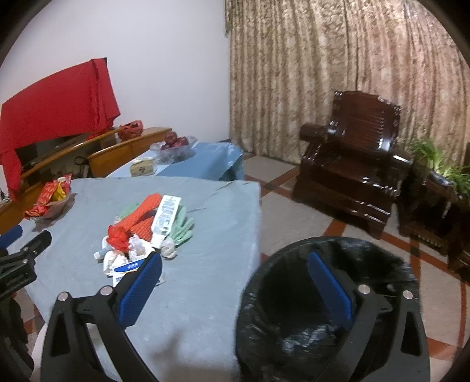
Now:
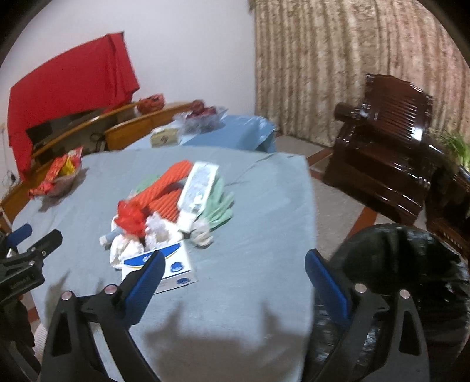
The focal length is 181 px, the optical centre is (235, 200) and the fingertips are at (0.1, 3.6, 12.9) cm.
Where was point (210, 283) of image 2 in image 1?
[174, 283]
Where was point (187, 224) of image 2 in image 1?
[158, 243]
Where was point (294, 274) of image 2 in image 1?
[231, 276]
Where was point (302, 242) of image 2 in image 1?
[240, 254]
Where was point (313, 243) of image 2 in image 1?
[247, 255]
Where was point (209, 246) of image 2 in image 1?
[174, 258]
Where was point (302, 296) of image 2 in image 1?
[234, 291]
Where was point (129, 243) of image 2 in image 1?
[117, 256]
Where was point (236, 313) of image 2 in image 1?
[191, 303]
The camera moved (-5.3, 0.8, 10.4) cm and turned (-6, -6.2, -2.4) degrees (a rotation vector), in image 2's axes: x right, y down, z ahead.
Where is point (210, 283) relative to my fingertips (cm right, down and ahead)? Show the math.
Same point in image 1: (174, 283)
Lens distortion: too large to triangulate
Depth ≈ 22.4 cm
Right of the camera ≈ -3.3 cm
Down from the camera ≈ 11.1 cm
Offset = (right, down, depth) - fingertips = (-3.3, 11.1, 22.4) - (0.1, 3.6, 12.9) = (-3.4, 7.5, 9.5) cm
Between the fingers? no
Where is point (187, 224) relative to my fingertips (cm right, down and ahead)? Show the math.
Same point in image 1: (158, 243)
Lens distortion: small
Corrected for the turn = (158, 243) rotated by (6, 6.2, 2.4) degrees = (180, 219)
Parallax in x = 180 - 187 = -7 px, too small to triangulate
Depth ≈ 28.5 cm
Right of the camera ≈ -7.8 cm
Down from the camera ≈ 4.0 cm
Offset = (right, down, depth) - fingertips = (-7.8, 4.0, 28.5) - (0.1, 3.6, 12.9) = (-7.9, 0.4, 15.6) cm
Between the fingers? no
